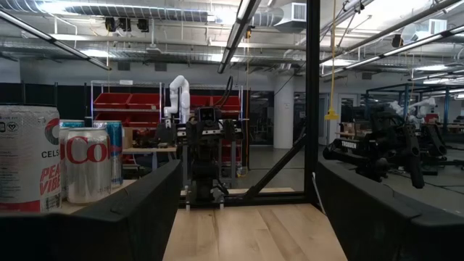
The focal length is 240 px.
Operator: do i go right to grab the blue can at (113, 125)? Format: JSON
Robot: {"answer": false}
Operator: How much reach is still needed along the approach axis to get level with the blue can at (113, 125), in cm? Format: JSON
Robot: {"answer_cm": 34.0}
